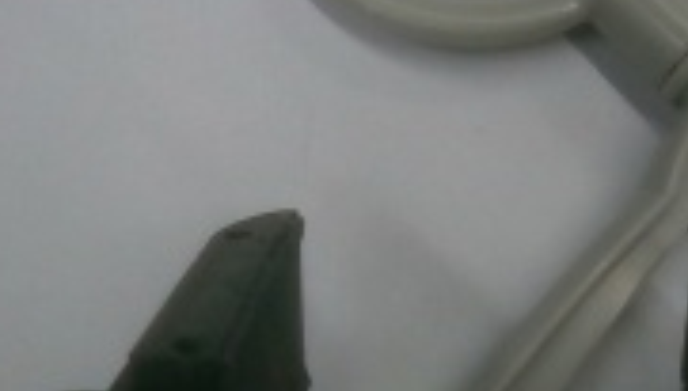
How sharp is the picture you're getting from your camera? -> It is soft and somewhat blurry, with little fine detail.
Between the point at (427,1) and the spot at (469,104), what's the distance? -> 0.6 in
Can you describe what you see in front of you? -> I see a plain, whitish surface with a dark gripper finger reaching up from the bottom. Pale greyish plastic runs along the top and right, with a rounded part at the top and a long, ridged strip going down the right side. I can't tell for sure what the plastic object is.
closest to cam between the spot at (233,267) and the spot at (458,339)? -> The spot at (233,267)
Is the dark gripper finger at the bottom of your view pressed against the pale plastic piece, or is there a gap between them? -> There is a gap between them, with the white surface showing in between.
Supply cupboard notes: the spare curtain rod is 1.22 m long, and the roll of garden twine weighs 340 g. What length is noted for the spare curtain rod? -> 1.22 m
